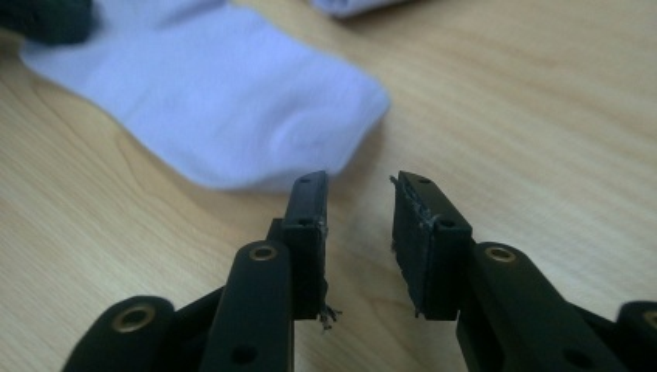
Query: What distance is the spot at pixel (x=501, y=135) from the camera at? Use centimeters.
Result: about 13.5 centimeters
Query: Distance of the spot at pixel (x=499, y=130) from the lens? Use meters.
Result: about 0.136 meters
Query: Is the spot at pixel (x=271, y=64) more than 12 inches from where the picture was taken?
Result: no
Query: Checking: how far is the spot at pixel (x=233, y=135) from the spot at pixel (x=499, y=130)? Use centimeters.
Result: about 10.9 centimeters
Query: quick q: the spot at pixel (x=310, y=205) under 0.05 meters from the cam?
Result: no
